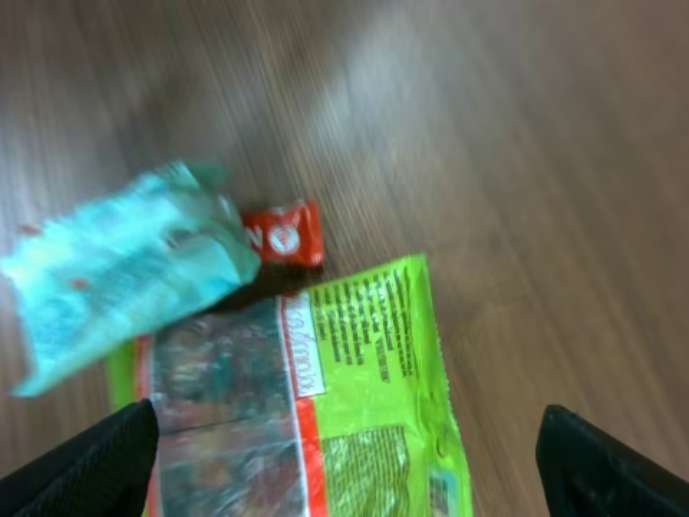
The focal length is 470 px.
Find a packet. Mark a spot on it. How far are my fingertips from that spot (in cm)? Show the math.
Where the fingertips would meet: pixel (346, 427), depth ≈ 9.5 cm
Packet: pixel (127, 264), depth ≈ 20.6 cm
Forward = object depth - fingertip depth = 20.6 - 9.5 = 11.1 cm
Right of the fingertips ≈ -9.8 cm
Down from the fingertips ≈ -3.1 cm
Distance = √(forward² + right² + down²) = √(11.1² + (-9.8)² + (-3.1)²) = 15.1 cm
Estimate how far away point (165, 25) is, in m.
0.28
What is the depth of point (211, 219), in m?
0.21
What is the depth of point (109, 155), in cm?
26.5
